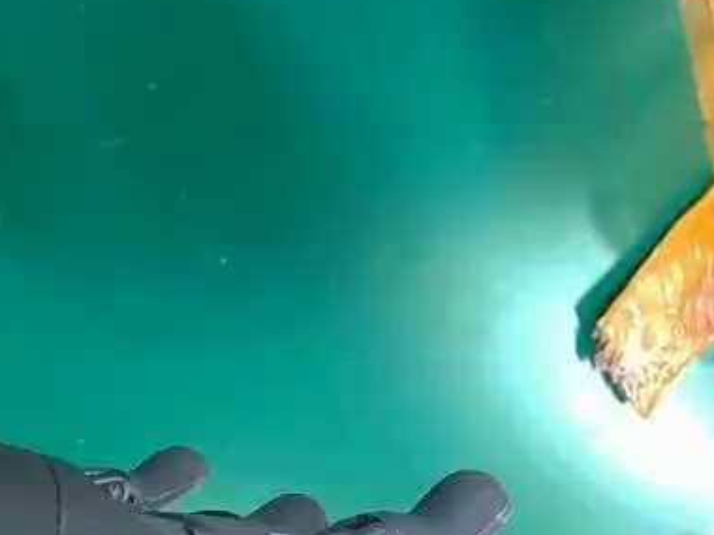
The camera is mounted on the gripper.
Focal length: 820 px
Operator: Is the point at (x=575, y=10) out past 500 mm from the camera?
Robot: No
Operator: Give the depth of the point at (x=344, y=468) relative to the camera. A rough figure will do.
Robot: About 363 mm
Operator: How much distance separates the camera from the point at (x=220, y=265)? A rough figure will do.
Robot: About 269 mm
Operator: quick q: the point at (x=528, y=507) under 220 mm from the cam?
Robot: No
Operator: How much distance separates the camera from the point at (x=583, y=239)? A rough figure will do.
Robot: About 399 mm
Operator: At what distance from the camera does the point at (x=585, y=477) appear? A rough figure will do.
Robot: About 530 mm
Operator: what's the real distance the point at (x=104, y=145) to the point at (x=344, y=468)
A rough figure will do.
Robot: About 197 mm
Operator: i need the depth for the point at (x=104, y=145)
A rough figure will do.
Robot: About 226 mm
